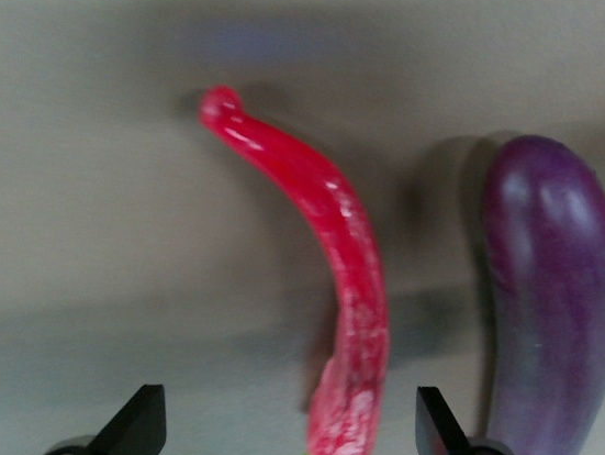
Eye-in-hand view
At which pixel can you see an eggplant, and how far away, in millimeters?
558,307, 148 millimeters
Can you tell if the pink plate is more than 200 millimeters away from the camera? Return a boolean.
I can't spot any pink plate.
What is the true 3D distance from the surface at 297,235 to the surface at 86,328?
89 millimeters
Give the pixel coordinates of the red chili pepper.
361,296
